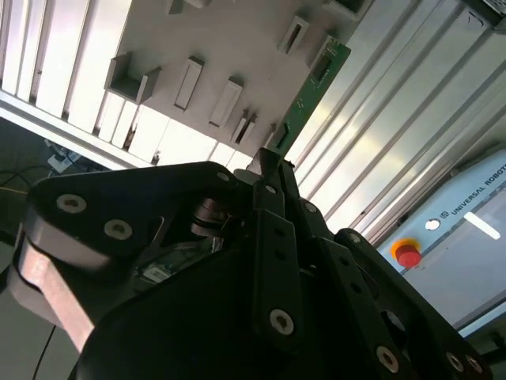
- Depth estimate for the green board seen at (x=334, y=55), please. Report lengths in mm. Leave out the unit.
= 159
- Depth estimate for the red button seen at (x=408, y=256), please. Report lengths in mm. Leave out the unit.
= 393
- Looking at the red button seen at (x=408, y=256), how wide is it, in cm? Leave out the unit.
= 2.7
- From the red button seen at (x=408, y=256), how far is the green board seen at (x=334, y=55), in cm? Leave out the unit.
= 32.1
